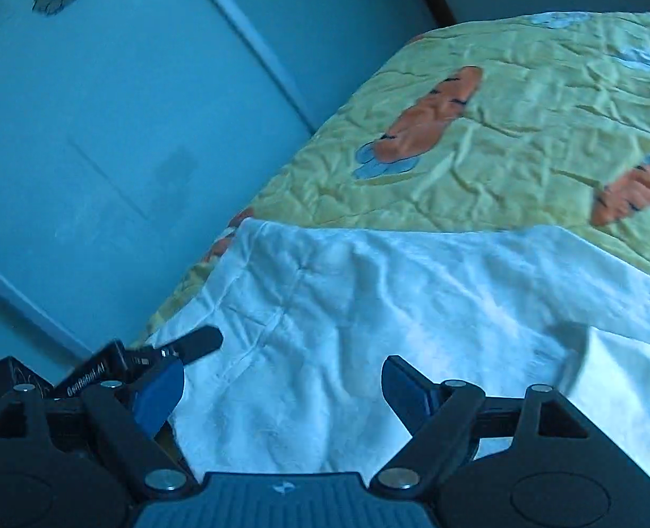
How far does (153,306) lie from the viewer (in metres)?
0.776

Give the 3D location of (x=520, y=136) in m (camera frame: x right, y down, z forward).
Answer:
(0.183, -0.117, 0.325)

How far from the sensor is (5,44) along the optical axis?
472mm

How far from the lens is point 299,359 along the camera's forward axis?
262 millimetres

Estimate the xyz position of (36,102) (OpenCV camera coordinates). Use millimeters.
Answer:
(-521, -306, 546)

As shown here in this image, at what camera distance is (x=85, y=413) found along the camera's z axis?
73 mm

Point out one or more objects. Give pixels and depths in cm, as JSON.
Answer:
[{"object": "wardrobe door", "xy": [75, 100], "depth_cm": 59.5}, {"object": "pants", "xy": [393, 313], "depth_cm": 25.2}, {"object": "yellow bedspread", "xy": [526, 116], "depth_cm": 33.7}]

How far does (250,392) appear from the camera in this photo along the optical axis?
0.854 feet

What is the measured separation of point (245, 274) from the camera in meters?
0.362

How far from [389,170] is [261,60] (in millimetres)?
616

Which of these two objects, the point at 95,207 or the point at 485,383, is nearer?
the point at 485,383

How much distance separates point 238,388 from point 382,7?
4.107 feet

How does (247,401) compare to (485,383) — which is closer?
(485,383)

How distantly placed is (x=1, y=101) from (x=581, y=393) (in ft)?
2.821

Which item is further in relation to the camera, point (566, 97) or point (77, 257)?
point (77, 257)

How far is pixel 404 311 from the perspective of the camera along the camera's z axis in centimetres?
24.9

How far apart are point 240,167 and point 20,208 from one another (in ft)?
1.577

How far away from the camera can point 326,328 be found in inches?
10.72
